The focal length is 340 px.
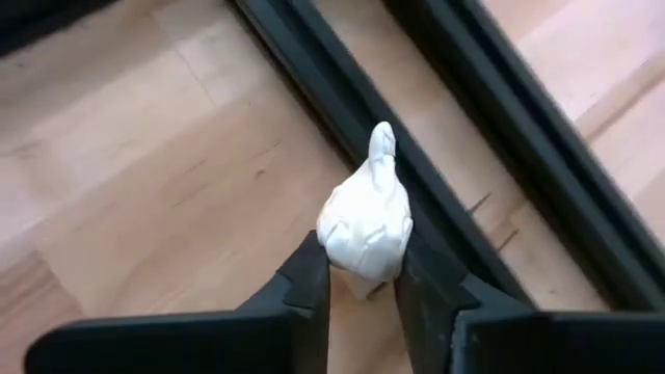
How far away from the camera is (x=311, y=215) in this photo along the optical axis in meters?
0.13

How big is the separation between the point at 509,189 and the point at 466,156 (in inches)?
0.91

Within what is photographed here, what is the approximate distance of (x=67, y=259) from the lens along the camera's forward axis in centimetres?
11.2

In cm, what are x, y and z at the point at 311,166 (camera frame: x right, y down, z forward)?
(-1.1, -0.8, 13.0)

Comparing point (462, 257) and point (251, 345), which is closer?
point (251, 345)

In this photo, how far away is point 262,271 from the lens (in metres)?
0.12

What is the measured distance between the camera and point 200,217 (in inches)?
4.75

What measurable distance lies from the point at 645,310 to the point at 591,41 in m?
0.12

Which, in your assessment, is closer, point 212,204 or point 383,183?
point 383,183

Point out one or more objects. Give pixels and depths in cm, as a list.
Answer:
- garlic bulb (366, 217): 9.3 cm

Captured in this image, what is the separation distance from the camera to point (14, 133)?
11.3 centimetres

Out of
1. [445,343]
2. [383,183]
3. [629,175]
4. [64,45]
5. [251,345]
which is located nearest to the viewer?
[251,345]

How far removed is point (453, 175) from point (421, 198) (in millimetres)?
23

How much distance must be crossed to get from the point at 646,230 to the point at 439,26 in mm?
120

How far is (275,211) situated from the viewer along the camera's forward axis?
0.13m

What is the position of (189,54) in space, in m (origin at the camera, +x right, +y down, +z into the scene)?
(-0.057, -0.051, 0.127)

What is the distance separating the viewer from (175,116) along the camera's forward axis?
0.12 metres

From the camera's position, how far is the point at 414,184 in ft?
0.41
